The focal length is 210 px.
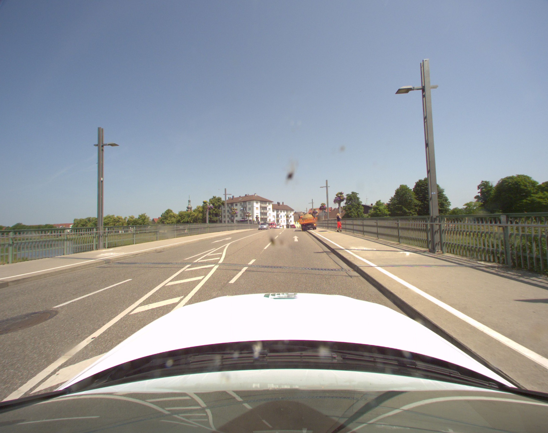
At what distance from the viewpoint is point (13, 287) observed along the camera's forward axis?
5473 mm

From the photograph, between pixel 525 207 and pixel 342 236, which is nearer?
pixel 342 236

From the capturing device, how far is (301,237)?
18.0m

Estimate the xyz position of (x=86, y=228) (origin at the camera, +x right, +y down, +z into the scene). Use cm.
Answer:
(-1023, 71, 1099)

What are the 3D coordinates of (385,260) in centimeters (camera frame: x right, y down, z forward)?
(339, 140, 647)

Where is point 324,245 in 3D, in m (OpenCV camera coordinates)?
(2.66, 1.73, 11.74)

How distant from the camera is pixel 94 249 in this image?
11349 mm

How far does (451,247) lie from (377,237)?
6.48m

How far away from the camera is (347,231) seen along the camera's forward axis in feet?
63.5

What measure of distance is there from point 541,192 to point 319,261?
365 feet

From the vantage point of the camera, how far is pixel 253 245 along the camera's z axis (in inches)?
485

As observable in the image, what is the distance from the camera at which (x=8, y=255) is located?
25.8 ft

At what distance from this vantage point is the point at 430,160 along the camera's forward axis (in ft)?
24.4

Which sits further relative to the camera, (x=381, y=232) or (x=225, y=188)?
(x=225, y=188)

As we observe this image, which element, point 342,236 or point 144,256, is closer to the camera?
point 144,256

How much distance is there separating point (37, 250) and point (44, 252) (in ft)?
1.00

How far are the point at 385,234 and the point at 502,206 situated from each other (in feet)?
337

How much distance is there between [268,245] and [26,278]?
935 centimetres

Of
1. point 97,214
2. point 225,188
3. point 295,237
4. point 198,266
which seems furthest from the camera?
point 225,188

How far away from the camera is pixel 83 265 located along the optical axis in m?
7.54

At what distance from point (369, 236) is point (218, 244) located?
34.3 feet

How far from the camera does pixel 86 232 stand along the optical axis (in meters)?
10.9

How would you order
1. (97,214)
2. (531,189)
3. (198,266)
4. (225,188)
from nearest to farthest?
(198,266), (97,214), (225,188), (531,189)
